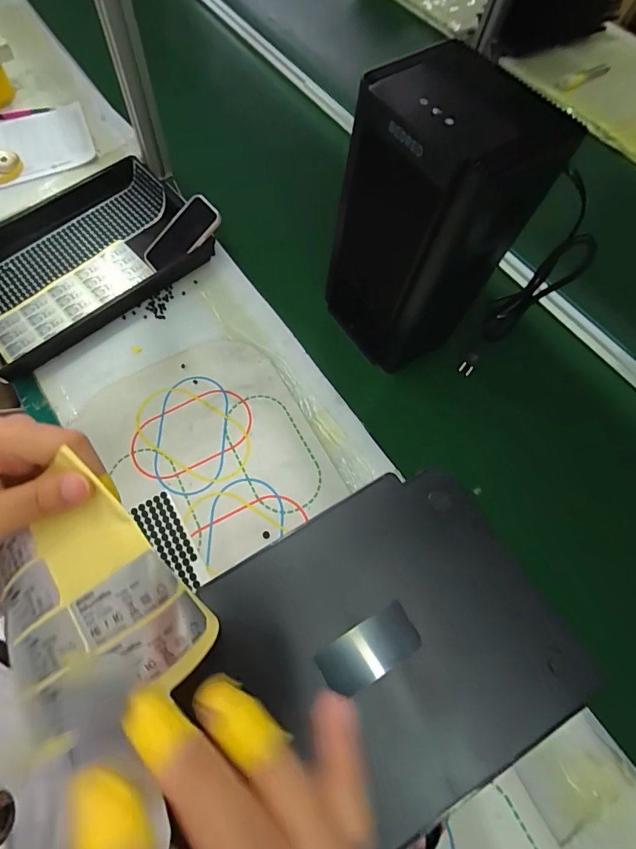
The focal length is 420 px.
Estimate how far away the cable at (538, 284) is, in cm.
58.9
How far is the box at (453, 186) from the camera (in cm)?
54.4
